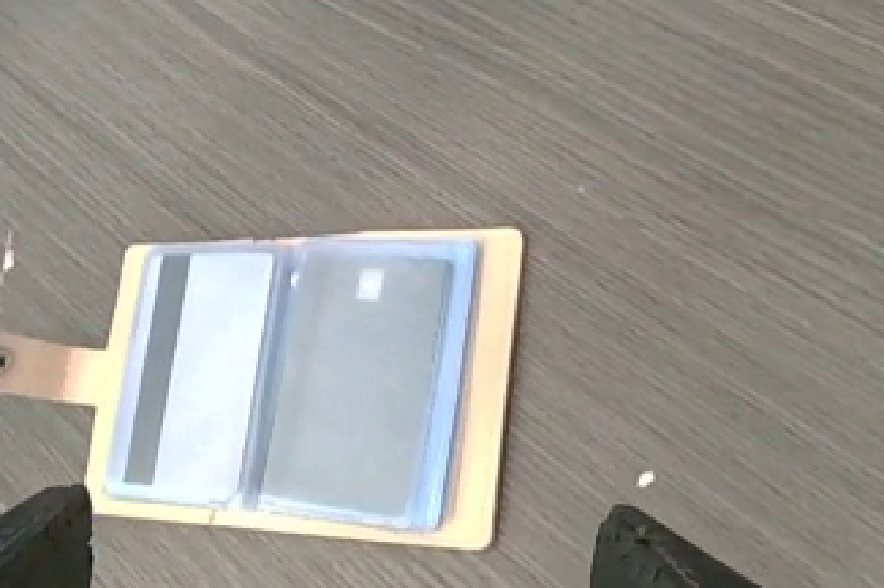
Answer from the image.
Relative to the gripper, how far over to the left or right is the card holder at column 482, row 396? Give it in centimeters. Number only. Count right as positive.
+4.2
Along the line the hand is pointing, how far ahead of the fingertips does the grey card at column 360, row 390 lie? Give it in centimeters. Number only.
14.2
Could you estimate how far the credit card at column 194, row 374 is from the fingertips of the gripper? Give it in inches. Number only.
9.3
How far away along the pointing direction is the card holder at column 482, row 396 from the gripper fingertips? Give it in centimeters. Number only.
13.1
